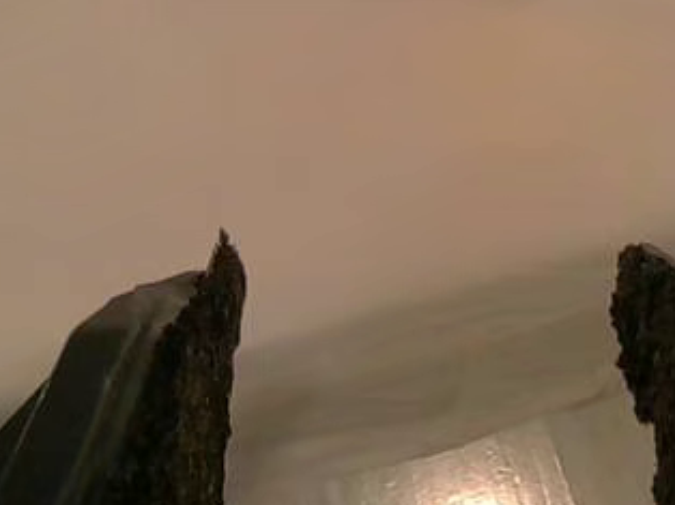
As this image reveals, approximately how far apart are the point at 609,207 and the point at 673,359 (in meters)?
0.152

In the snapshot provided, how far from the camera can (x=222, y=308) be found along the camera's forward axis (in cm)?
9.9

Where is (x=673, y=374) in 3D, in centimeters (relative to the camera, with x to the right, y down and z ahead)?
(3.6, 1.3, 9.2)

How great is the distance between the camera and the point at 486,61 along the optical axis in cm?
24.2

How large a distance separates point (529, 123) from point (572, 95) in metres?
0.015

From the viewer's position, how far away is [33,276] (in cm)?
22.9

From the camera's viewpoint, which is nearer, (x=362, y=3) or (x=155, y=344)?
(x=155, y=344)

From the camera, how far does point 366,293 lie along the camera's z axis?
233 mm

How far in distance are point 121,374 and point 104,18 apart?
19.1cm

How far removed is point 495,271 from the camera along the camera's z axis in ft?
0.774

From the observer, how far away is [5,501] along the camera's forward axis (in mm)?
64

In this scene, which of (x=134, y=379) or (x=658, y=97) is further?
(x=658, y=97)

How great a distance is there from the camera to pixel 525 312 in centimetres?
25.0

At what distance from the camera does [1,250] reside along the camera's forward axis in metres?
0.230

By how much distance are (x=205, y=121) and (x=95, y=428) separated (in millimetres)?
177

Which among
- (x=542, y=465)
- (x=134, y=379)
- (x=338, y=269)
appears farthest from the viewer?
(x=542, y=465)

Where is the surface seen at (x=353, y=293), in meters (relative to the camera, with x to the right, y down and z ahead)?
(0.005, 0.011, 0.233)

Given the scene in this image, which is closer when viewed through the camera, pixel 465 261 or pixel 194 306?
pixel 194 306

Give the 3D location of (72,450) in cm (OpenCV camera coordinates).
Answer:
(-2.0, 1.5, 6.7)

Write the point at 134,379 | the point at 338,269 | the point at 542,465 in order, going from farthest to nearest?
1. the point at 542,465
2. the point at 338,269
3. the point at 134,379

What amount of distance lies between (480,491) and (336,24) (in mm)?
511

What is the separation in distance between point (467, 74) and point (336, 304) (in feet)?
0.243

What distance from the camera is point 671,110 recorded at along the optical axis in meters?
0.242
